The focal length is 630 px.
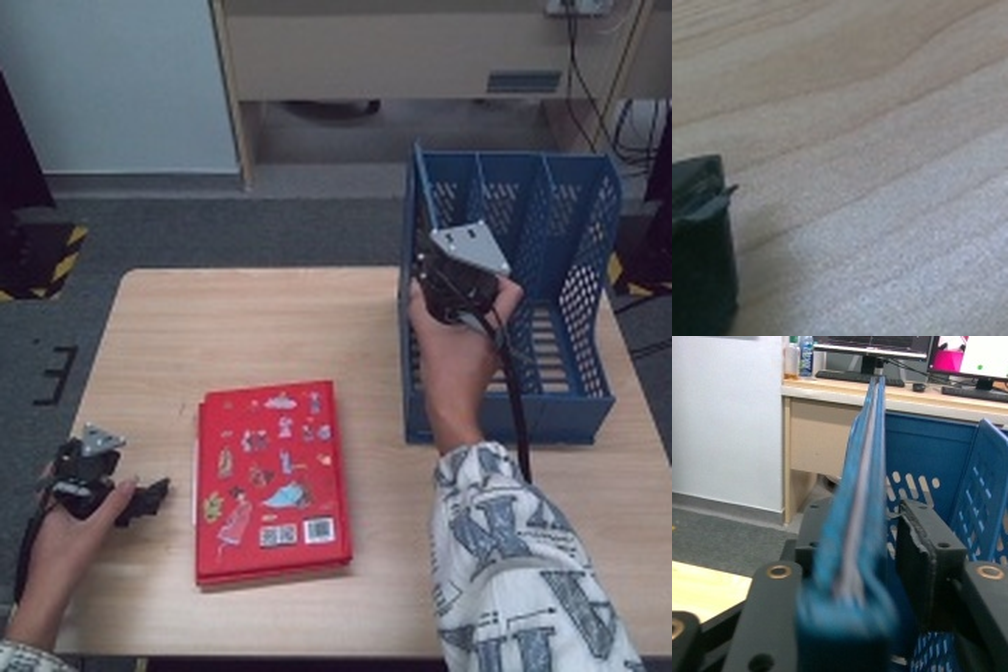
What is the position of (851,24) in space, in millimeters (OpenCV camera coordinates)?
(2, -26, 117)

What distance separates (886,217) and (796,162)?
1.8 cm

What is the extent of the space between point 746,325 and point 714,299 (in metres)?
0.018

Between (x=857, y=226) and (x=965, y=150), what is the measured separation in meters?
0.022

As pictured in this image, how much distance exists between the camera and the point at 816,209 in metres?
0.106

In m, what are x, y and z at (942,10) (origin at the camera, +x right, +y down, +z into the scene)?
(0.019, -0.029, 0.115)

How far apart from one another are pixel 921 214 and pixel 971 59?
0.030m

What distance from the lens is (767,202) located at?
10.8 cm

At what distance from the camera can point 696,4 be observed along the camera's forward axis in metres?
0.125

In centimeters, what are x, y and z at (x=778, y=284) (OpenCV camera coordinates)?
(-0.9, 1.8, 10.3)

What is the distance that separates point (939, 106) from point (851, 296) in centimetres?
3.5

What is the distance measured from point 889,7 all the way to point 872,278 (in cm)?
5.0

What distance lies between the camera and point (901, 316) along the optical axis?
0.097m

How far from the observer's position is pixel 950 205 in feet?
0.334

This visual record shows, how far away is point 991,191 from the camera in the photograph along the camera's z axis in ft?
0.332

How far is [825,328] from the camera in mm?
99

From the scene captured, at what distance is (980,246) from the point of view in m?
0.099

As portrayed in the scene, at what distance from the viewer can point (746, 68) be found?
0.118 m
